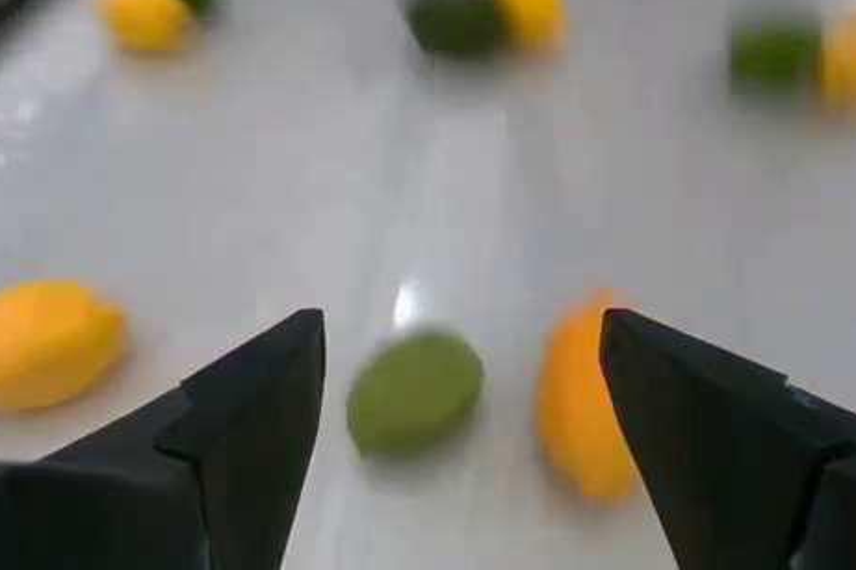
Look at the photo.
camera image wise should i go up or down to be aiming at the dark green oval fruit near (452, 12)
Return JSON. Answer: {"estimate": "up"}
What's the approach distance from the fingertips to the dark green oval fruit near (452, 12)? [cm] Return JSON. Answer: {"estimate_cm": 31.2}
